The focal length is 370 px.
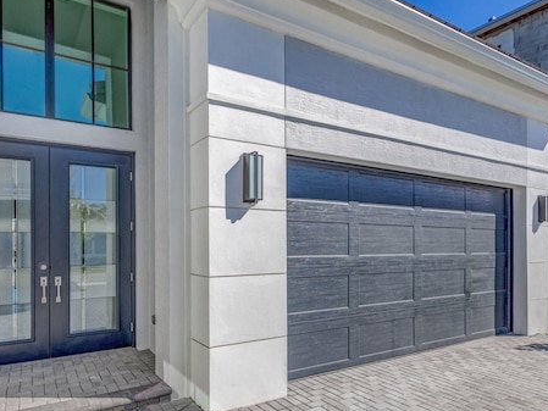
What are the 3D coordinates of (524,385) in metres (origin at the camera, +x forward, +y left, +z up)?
(4.47, -2.78, -2.04)

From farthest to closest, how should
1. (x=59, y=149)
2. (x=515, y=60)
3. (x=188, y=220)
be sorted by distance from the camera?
(x=515, y=60), (x=59, y=149), (x=188, y=220)

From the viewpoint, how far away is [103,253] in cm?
481

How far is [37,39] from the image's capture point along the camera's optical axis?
15.1ft

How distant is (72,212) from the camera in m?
4.61

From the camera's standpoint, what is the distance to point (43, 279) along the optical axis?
4287 millimetres

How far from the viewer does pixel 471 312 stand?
20.9 ft

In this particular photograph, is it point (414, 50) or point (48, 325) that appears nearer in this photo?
point (48, 325)

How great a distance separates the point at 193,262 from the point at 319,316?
1740 mm

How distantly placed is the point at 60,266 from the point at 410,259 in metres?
4.76

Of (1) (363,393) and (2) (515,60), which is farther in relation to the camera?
(2) (515,60)

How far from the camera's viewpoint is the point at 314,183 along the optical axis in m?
4.58

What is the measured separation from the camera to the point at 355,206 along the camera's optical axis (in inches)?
195

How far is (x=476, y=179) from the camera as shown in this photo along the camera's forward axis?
6.37 meters

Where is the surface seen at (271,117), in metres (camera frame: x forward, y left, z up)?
(3.98, 0.04, 0.91)

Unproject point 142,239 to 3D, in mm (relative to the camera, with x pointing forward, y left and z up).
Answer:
(4976, 1829, -476)

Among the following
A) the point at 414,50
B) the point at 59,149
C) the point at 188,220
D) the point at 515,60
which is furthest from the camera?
the point at 515,60

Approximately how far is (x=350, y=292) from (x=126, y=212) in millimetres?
3161

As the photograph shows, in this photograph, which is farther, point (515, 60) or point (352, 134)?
point (515, 60)

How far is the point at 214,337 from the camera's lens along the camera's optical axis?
3.40 metres

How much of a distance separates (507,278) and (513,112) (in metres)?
2.85

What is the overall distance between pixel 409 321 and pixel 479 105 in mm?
3549

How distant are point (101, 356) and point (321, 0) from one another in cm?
491
